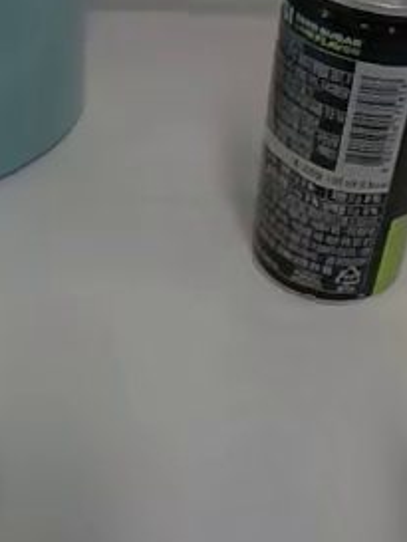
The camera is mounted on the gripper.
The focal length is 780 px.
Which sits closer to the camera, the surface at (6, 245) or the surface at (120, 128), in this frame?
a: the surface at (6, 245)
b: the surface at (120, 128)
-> a
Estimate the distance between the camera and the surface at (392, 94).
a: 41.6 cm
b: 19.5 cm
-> b
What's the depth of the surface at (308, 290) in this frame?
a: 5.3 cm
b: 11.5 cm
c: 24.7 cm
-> c
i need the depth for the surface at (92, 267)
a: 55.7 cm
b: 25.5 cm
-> b
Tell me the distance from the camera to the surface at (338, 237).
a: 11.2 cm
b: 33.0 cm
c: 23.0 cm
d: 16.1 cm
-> c
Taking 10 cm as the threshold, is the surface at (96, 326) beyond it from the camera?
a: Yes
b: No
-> a
